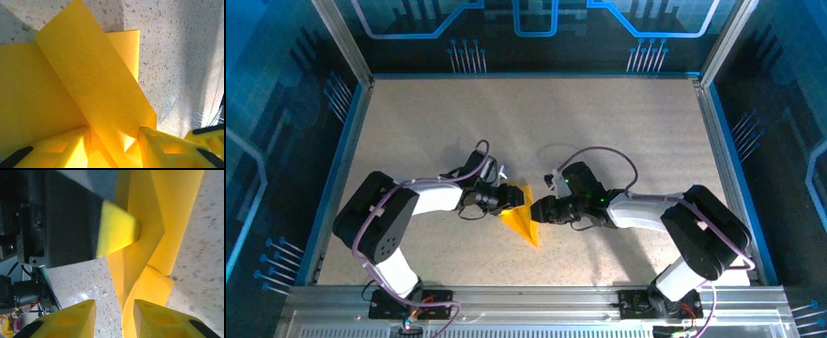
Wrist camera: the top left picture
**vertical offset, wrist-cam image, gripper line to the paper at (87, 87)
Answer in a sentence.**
Nudge it 3.9 centimetres up.

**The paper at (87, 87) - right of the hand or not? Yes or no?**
no

